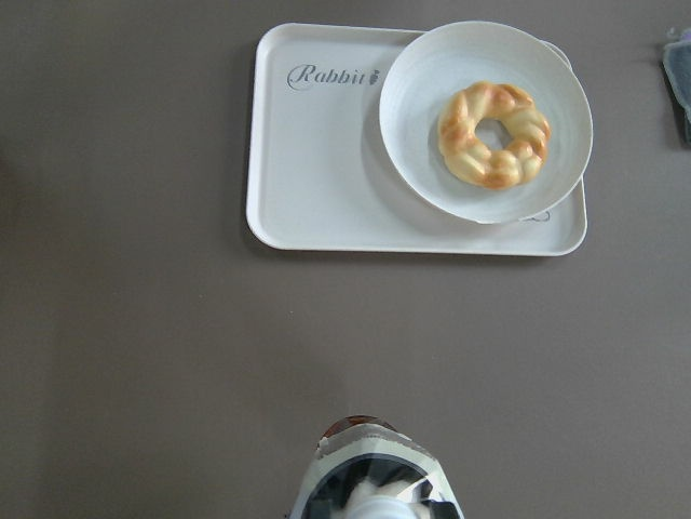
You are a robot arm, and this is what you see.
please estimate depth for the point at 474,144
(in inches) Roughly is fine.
approximately 17 in
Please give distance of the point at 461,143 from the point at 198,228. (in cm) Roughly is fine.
approximately 24 cm
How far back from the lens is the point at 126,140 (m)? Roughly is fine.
approximately 0.45 m
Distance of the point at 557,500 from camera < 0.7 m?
yes
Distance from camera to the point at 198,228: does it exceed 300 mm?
yes
